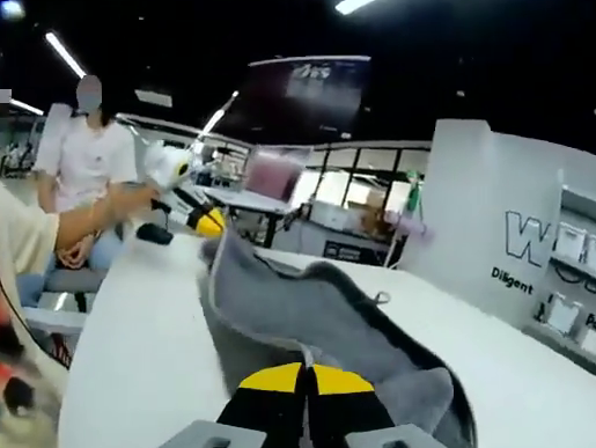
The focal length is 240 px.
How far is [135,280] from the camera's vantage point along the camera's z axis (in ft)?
0.987

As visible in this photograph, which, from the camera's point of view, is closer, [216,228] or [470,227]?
[216,228]

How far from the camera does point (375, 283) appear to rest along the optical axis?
0.729 metres

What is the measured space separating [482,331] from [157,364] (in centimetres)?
73.3

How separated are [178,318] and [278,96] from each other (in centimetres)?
88.4

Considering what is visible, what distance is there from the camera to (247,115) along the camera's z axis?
96.3cm

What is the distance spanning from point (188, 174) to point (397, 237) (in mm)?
2521

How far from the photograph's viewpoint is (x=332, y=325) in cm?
33.9

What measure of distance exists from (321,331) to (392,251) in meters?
2.456

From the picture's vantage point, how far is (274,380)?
8.6 cm

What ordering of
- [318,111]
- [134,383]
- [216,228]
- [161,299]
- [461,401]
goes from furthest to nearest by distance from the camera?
[318,111] → [216,228] → [161,299] → [461,401] → [134,383]

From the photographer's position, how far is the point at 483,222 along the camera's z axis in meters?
2.094

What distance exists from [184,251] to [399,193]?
12.544ft

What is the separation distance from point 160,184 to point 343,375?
0.385 meters

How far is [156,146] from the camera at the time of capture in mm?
344

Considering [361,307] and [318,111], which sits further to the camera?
[318,111]

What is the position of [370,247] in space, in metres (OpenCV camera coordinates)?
(0.821, 0.251, 2.675)

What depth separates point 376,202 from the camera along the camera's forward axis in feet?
13.537

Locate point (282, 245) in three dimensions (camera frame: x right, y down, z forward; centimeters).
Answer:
(-17.4, 25.6, 285.4)

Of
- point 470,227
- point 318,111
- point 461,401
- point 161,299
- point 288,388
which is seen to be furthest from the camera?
point 470,227

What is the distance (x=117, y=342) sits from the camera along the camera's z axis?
0.168 meters

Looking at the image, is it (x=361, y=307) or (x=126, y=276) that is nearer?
(x=126, y=276)

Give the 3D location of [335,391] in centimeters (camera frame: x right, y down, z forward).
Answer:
(1.4, 6.4, 7.7)
